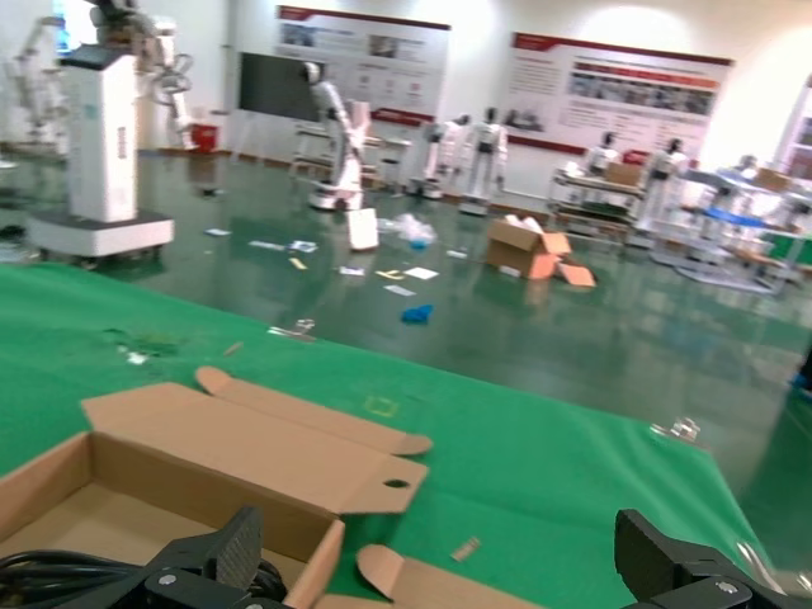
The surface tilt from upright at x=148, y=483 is 4°.
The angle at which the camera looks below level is 17°.
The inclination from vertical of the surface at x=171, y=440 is 75°.
